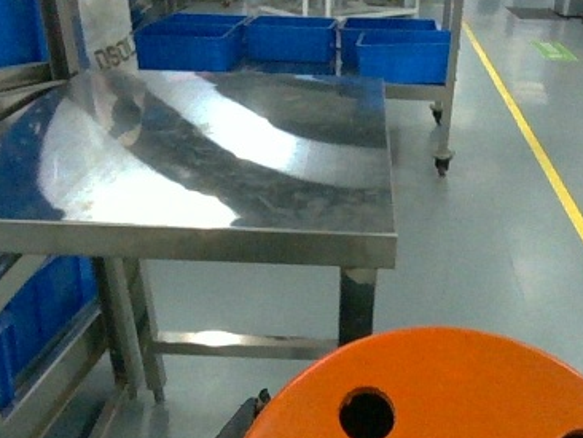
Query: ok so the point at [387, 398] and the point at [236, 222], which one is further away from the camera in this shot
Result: The point at [236, 222].
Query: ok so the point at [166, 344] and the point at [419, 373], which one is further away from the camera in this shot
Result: The point at [166, 344].
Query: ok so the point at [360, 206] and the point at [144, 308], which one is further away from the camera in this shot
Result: The point at [144, 308].
